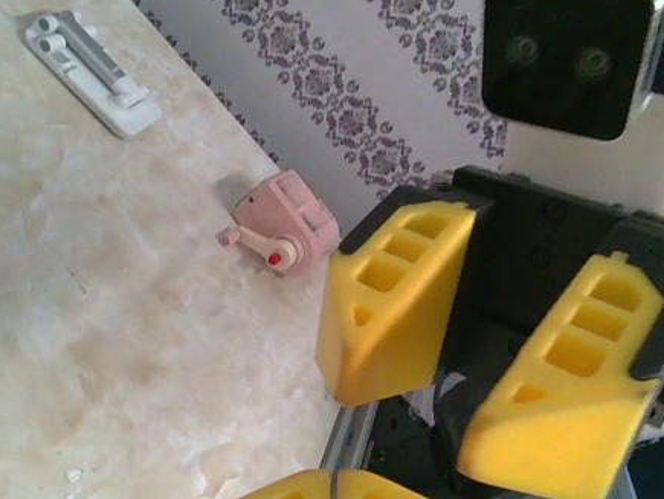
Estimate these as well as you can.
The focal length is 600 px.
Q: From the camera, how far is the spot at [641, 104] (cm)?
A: I'd estimate 15.5 cm.
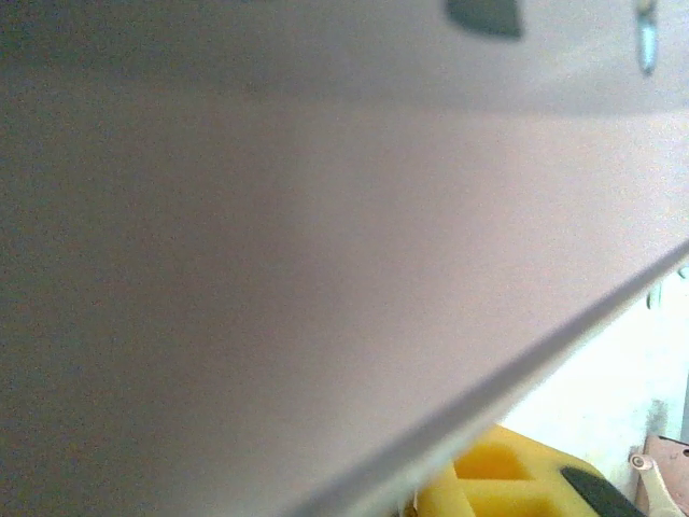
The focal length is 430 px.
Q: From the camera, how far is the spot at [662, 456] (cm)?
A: I'd estimate 33.8 cm.
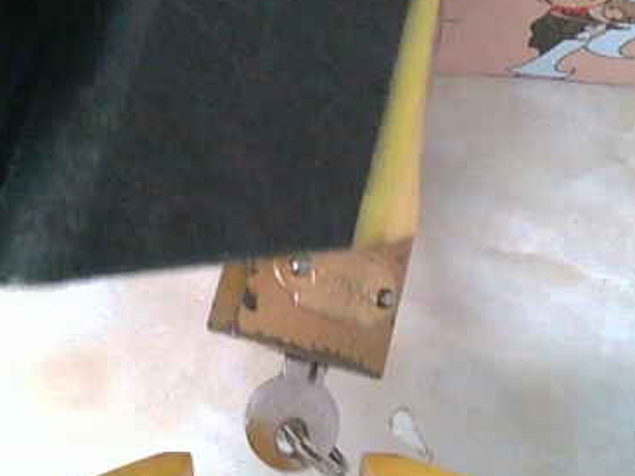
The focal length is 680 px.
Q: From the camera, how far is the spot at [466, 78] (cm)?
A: I'd estimate 17.3 cm.
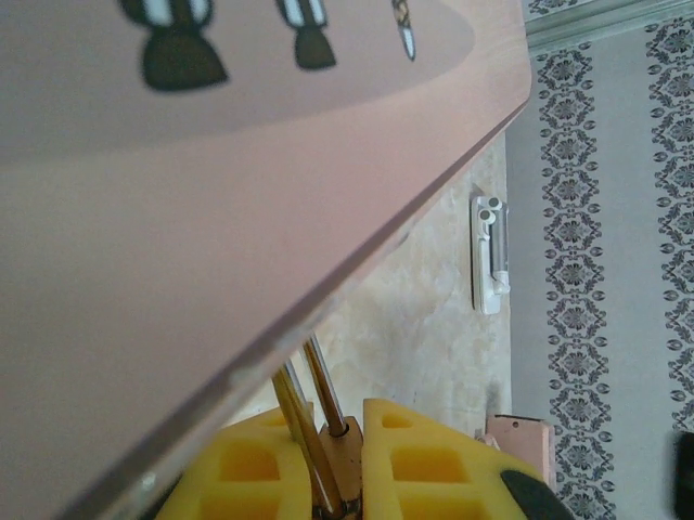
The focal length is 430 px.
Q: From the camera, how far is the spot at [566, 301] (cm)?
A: I'd estimate 57.6 cm.
